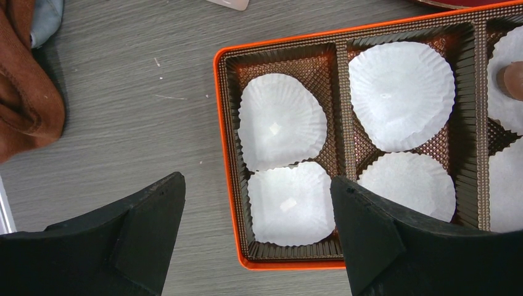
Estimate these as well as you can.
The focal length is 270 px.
Is the brown cloth at <31, 103>'s pixel x-coordinate greater than half the image width?
(a) yes
(b) no
Answer: (b)
Would the brown cloth at <31, 103> have to move rightward in the picture to reach its centre?
(a) no
(b) yes
Answer: (b)
